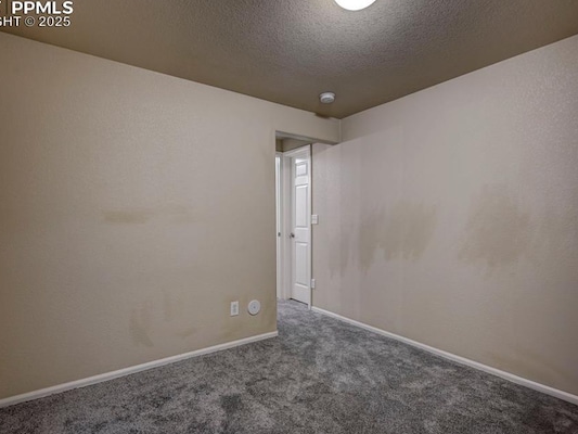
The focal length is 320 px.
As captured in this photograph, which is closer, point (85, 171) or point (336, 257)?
point (85, 171)

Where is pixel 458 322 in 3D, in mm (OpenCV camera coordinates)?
(1396, 873, 2644)

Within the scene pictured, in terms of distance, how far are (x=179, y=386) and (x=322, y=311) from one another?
82.8 inches

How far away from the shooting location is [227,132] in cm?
291

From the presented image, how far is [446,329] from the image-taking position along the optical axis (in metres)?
2.72

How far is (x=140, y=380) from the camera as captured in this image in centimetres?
228

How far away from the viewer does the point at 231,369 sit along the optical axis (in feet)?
8.06

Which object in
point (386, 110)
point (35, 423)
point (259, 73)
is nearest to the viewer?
point (35, 423)

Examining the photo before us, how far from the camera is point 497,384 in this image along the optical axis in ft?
7.43

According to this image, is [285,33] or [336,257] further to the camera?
[336,257]

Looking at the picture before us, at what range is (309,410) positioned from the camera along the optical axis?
1.93 meters

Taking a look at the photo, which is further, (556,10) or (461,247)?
(461,247)

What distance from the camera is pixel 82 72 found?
88.3 inches

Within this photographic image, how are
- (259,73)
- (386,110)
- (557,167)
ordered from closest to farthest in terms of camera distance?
(557,167), (259,73), (386,110)

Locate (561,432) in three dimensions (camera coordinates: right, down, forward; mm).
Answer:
(1499, 1186, 1766)

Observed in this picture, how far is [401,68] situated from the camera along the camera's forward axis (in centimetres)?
251

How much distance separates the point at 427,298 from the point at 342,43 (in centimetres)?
221

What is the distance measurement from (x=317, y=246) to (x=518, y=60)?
2620 mm

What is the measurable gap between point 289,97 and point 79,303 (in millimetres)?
2447

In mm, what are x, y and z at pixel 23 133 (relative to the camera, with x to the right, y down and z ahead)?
(-1719, -537, 2040)

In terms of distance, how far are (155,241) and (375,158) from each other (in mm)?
2278

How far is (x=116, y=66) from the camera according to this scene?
2377 mm

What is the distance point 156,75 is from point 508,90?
268 centimetres
